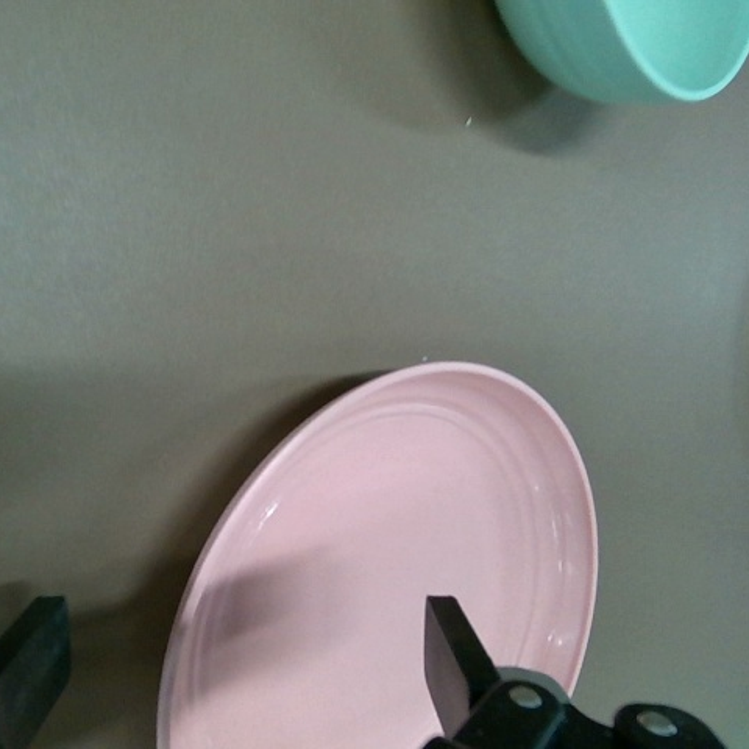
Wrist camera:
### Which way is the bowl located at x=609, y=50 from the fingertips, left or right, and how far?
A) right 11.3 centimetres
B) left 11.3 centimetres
A)

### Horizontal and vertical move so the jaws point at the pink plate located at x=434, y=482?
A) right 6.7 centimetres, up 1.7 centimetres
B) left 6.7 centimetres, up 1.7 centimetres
A)

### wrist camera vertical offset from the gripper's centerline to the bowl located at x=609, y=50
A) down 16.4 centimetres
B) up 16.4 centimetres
B)

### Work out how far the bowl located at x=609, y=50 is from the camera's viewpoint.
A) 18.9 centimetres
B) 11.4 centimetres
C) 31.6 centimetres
A)

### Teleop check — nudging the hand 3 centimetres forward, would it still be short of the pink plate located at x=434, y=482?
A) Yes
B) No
A)

